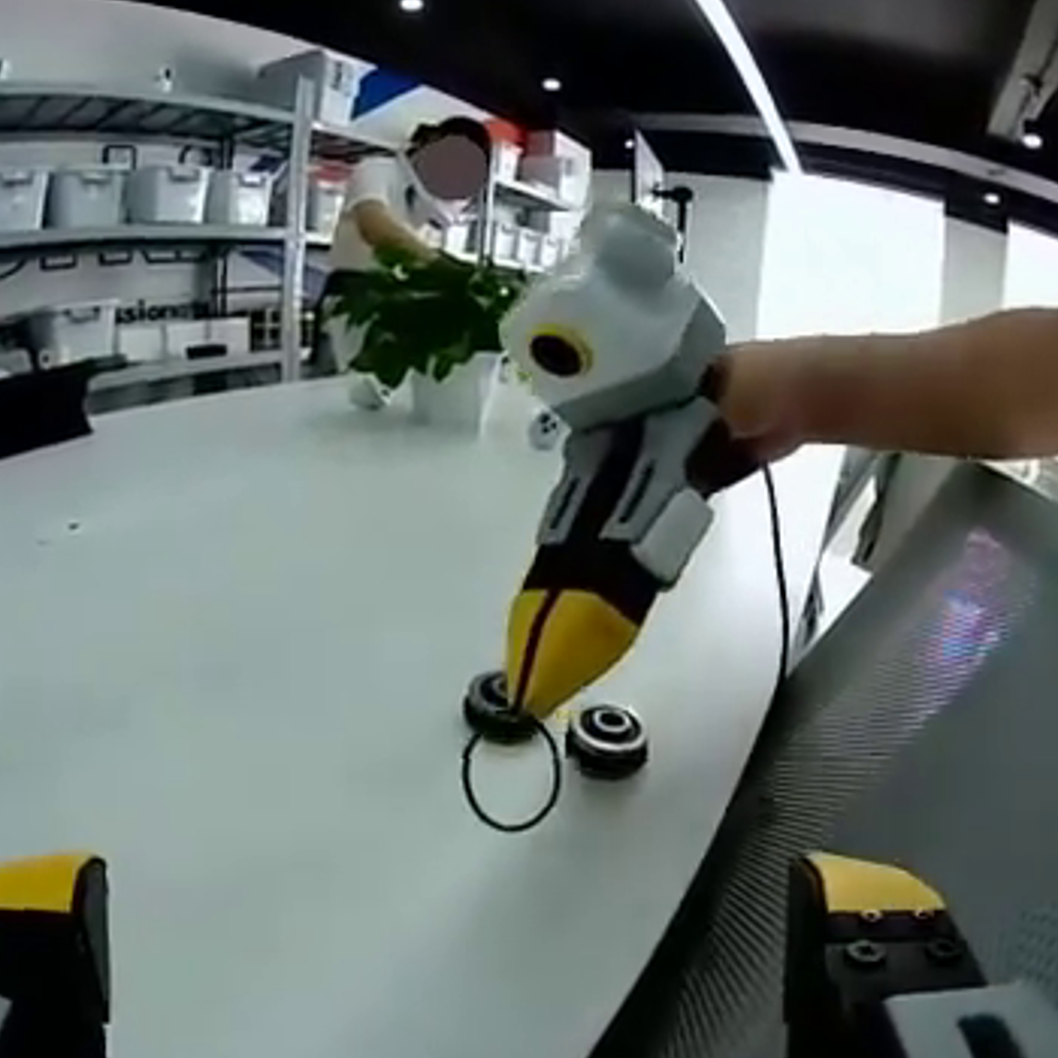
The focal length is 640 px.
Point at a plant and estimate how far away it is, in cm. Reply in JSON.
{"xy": [427, 315], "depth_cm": 92.4}
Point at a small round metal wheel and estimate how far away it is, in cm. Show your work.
Location: (609, 739)
Opposite edges: (566, 742), (645, 742)
Apparent size = 645 − 566 = 79 px
Actual size ≈ 3.9 cm
Distance = focal length × actual size ÷ apparent size = 640 × 3.9 ÷ 79 = 31.6 cm
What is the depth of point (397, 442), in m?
0.910
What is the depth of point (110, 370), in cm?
201.4
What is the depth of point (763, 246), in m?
4.719
